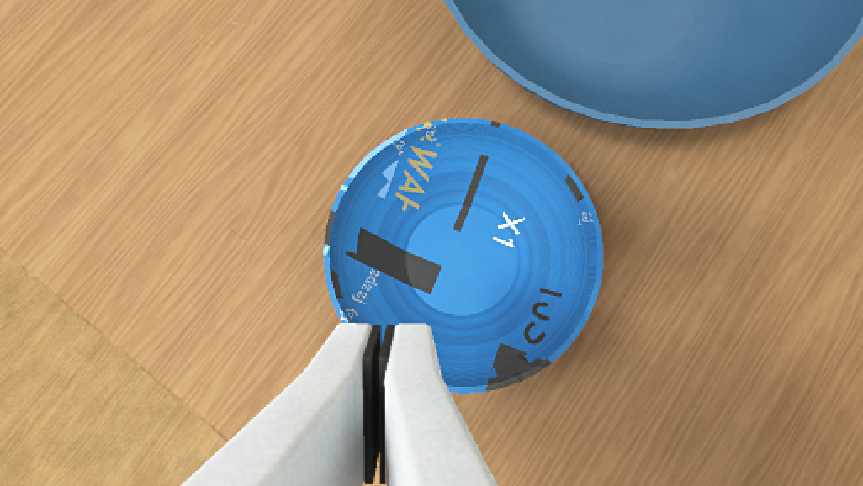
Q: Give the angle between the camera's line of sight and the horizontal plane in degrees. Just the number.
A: 79
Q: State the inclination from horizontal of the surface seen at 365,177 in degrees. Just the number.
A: 55
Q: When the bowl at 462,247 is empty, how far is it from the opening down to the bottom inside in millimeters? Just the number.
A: 27
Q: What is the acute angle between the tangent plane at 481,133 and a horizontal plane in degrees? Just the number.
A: 57
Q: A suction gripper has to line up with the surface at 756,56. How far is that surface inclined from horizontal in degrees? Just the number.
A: 45
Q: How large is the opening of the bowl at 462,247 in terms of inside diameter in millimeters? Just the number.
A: 103
